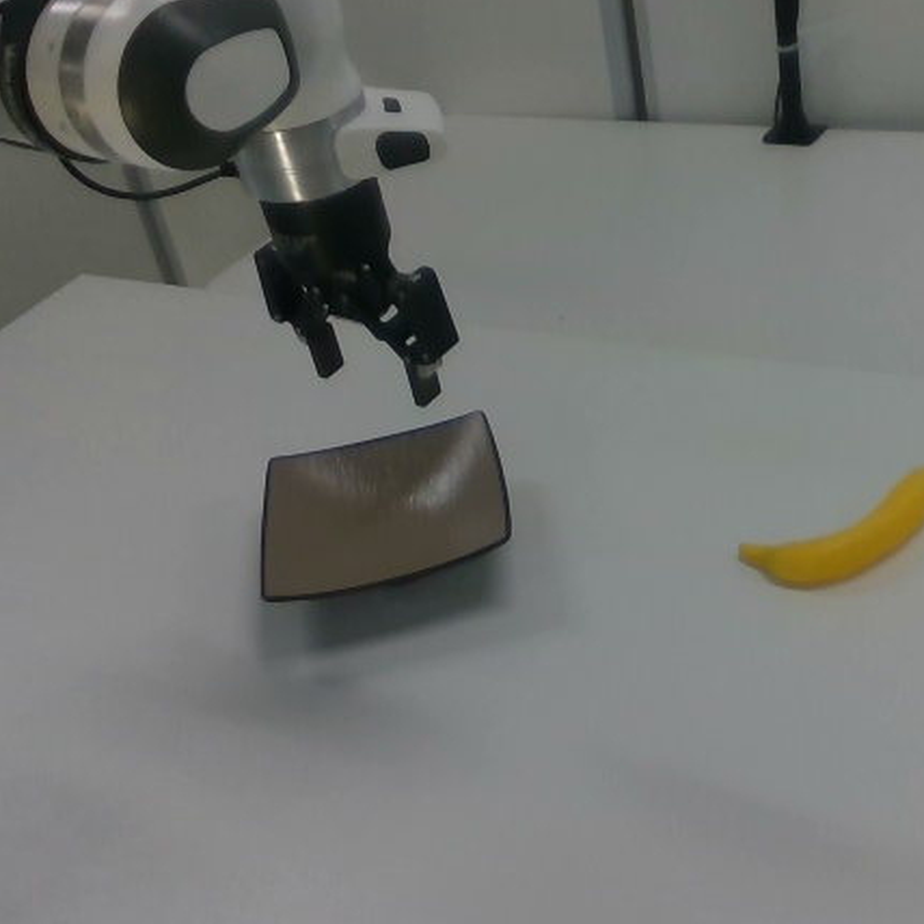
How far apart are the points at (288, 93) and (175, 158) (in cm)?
7.7
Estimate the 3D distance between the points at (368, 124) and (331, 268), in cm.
9.9
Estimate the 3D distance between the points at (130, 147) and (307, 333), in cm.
26.0
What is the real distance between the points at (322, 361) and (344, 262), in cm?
13.0
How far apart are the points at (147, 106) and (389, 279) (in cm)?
21.4
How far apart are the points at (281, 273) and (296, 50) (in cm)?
19.8
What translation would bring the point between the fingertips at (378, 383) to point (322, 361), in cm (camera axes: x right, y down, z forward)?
-4.2, -1.6, 0.9
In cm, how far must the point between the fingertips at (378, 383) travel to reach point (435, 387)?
5.6
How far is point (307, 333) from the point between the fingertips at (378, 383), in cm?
6.1
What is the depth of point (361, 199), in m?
0.822
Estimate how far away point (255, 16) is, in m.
0.701
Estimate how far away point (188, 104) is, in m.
0.676
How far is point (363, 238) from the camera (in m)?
0.833
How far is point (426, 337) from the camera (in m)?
0.851
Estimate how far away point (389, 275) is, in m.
0.853
